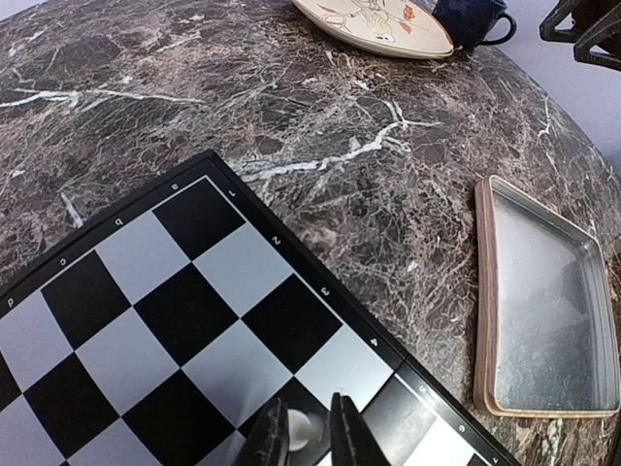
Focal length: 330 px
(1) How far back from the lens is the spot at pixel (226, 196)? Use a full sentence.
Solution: Seen from the camera, the spot at pixel (226, 196) lies at a depth of 15.5 cm.
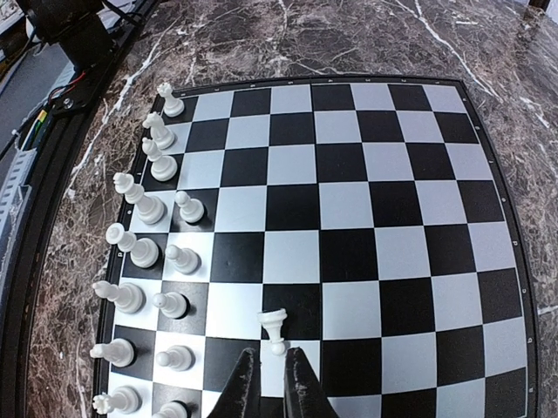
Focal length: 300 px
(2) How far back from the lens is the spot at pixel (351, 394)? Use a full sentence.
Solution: Seen from the camera, the spot at pixel (351, 394) lies at a depth of 13.1 cm.
